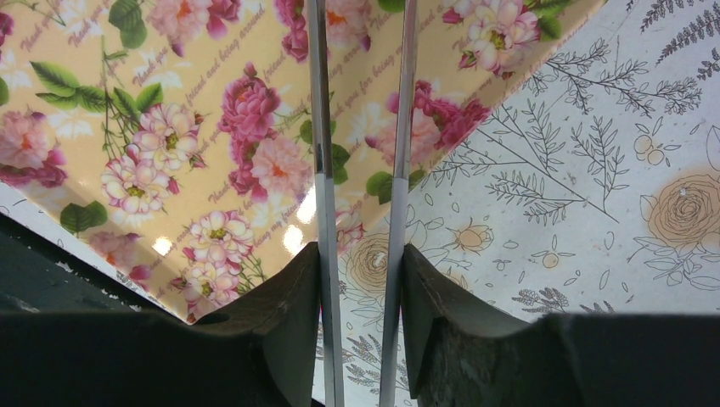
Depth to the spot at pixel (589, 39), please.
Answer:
0.176 m.
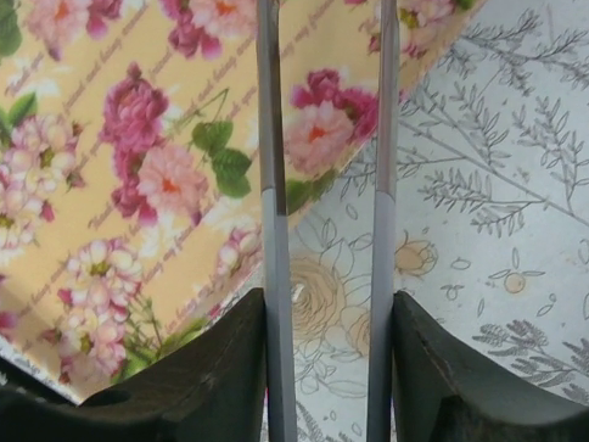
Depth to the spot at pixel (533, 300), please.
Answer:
0.229 m.
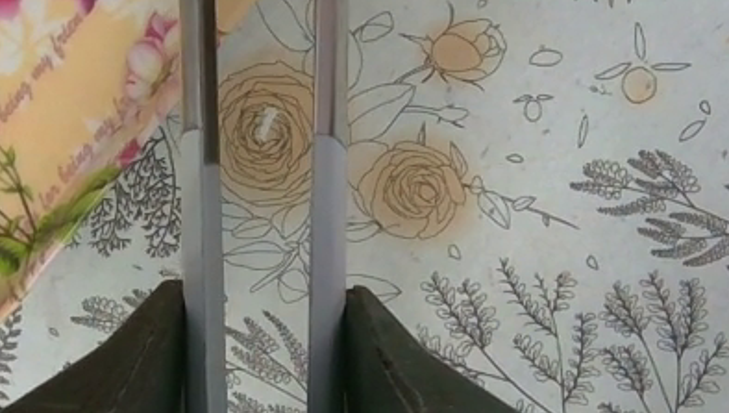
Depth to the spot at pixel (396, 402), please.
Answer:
0.090 m.
